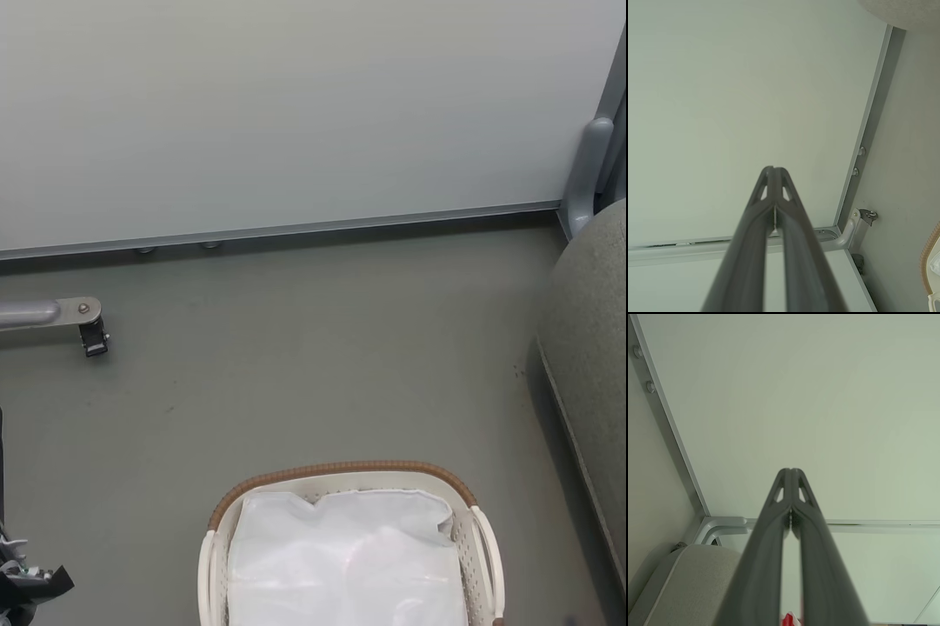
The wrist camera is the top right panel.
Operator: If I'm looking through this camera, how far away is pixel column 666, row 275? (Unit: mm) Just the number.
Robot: 719
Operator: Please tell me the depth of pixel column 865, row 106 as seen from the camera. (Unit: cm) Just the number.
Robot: 68.3
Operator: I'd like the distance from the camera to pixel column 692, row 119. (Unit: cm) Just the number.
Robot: 60.2
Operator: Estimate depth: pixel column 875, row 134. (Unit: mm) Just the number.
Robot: 803
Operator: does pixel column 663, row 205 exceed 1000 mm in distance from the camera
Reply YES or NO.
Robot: NO.
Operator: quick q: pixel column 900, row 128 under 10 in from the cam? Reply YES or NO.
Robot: NO.
